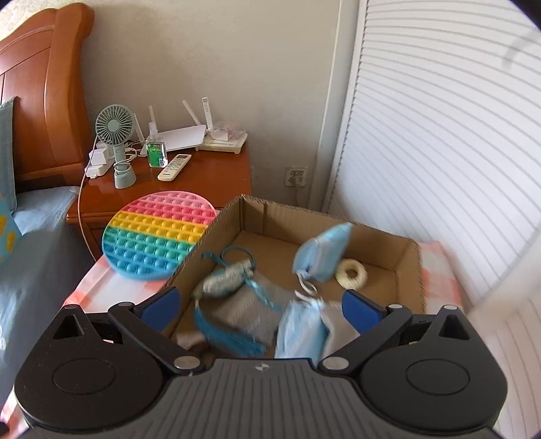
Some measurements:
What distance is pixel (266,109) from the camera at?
I'd estimate 79.1 centimetres.

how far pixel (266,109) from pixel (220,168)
Best guess: 31.3 centimetres.

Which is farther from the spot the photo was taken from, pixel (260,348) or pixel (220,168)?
Pixel (220,168).

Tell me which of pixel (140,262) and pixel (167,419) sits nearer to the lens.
Closer: pixel (167,419)

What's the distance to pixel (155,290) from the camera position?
30.7 centimetres.

